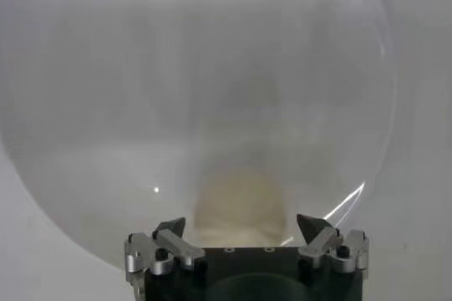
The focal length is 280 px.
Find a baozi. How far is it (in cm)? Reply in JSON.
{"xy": [238, 208], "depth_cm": 25.2}
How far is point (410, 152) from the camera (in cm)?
27.2
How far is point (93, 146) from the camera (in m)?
0.223
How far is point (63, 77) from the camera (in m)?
0.208
